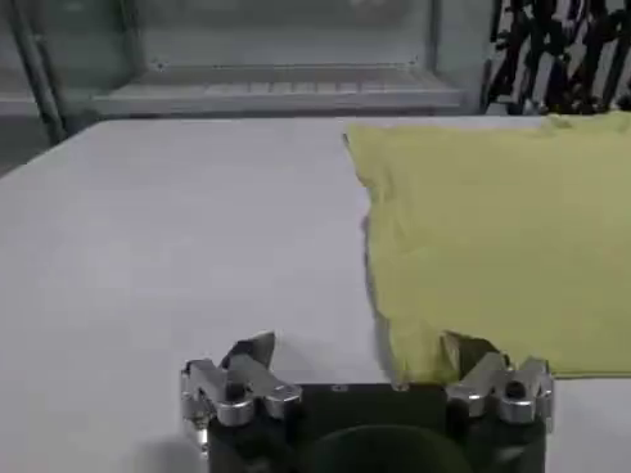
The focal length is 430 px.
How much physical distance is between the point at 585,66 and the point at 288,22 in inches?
33.80

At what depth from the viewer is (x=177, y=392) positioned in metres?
0.20

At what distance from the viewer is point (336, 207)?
0.37 m

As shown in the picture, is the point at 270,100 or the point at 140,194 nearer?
the point at 140,194

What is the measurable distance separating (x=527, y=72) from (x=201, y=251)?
3.707 feet

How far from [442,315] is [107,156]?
1.401ft

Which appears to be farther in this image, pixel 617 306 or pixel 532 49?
pixel 532 49

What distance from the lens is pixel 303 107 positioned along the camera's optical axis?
1038 millimetres

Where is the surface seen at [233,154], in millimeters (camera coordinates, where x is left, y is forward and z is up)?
(93, 490, 93)

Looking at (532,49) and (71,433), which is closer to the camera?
(71,433)

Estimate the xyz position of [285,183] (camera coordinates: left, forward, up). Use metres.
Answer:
(0.028, 0.419, 0.052)

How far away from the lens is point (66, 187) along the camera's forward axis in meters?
0.42

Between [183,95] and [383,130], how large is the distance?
0.69 m

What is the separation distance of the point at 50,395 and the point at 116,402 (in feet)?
0.11

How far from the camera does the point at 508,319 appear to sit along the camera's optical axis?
0.23m

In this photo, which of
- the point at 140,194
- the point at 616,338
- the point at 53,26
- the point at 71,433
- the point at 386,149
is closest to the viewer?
the point at 71,433

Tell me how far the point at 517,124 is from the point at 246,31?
0.98m

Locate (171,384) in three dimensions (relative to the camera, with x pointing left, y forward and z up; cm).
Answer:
(7.0, 20.9, -7.2)

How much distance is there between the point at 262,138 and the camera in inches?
21.39

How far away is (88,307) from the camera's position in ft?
0.86

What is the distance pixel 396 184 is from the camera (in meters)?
0.40

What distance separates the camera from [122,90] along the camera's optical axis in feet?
3.67

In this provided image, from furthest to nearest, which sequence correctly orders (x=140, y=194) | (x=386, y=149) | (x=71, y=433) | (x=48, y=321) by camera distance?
(x=386, y=149), (x=140, y=194), (x=48, y=321), (x=71, y=433)
